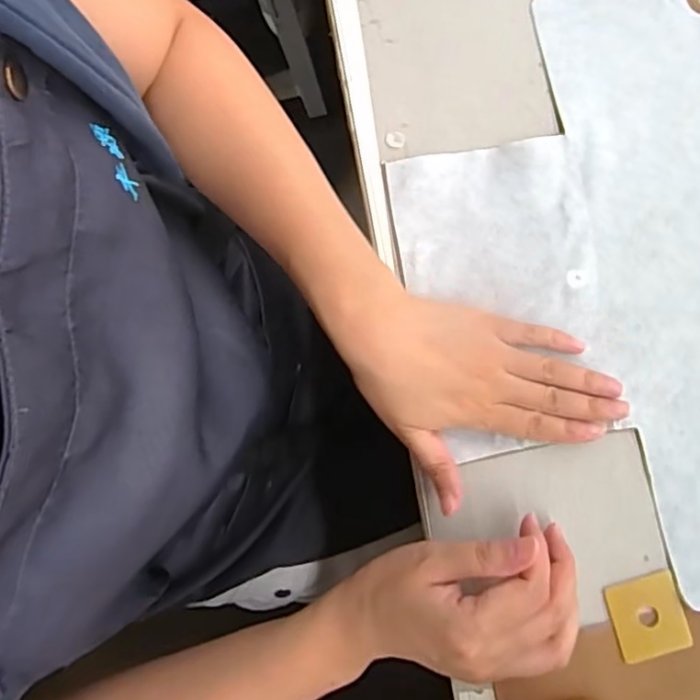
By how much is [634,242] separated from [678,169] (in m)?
0.06

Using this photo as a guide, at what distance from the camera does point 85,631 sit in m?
0.28

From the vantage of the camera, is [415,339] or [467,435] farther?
[467,435]

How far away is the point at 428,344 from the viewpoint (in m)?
0.35

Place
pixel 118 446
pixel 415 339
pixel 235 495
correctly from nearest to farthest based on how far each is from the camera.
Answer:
pixel 118 446, pixel 415 339, pixel 235 495

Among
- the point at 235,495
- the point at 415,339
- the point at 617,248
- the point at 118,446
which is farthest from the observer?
the point at 235,495

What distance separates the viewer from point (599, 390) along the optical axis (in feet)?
1.21

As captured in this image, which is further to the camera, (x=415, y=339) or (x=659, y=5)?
(x=659, y=5)

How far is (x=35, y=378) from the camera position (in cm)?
21.9

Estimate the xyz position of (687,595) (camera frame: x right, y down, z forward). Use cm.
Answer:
(20.7, 14.7, 36.4)

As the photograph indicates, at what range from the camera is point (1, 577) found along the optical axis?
0.23m

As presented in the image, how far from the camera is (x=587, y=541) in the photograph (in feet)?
1.24

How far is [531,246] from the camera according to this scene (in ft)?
1.27

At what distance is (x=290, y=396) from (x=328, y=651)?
0.655ft

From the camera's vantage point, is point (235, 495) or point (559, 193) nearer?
point (559, 193)

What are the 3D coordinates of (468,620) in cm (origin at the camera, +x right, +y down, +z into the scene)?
(6.5, 13.6, 32.6)

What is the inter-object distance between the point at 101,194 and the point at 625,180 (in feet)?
1.07

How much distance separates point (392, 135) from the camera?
0.40 metres

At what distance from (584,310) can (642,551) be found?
15.3 cm

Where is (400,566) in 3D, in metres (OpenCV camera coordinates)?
(0.032, 0.118, 0.355)

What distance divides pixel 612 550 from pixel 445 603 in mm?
120

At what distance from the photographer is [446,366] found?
0.35 meters

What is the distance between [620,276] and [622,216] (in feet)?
0.14
